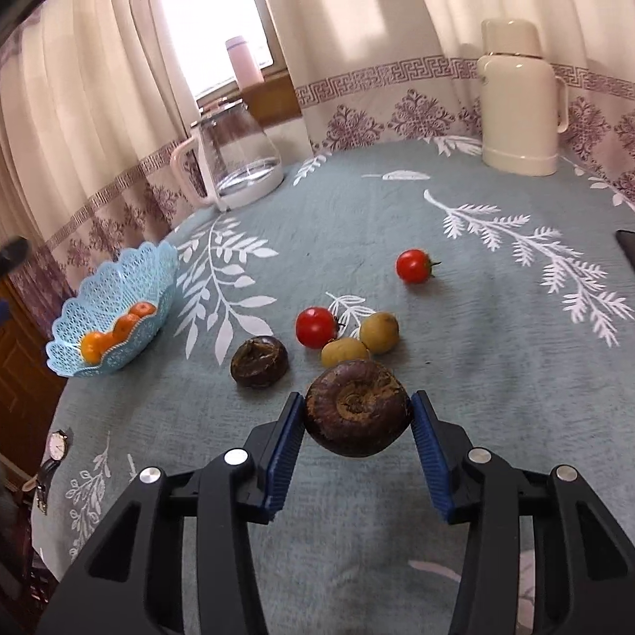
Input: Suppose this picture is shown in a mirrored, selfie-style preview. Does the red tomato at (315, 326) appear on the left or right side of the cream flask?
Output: Right
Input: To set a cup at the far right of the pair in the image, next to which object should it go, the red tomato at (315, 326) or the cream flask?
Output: The cream flask
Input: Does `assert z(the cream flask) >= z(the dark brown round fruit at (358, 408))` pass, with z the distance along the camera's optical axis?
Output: Yes
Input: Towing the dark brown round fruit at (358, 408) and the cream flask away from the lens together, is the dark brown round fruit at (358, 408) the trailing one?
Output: Yes
